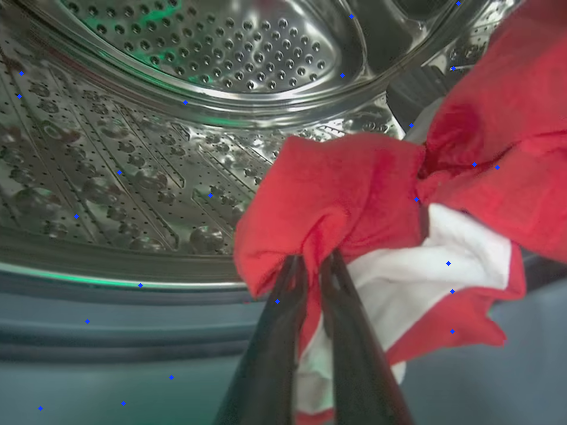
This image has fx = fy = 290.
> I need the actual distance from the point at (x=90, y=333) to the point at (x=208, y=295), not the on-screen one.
0.05 m
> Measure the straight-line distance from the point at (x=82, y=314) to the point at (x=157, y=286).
0.03 m
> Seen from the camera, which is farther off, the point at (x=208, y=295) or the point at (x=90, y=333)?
the point at (x=208, y=295)
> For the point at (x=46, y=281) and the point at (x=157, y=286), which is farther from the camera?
the point at (x=157, y=286)
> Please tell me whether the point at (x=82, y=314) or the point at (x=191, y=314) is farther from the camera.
the point at (x=191, y=314)
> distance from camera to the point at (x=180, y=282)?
0.16 m
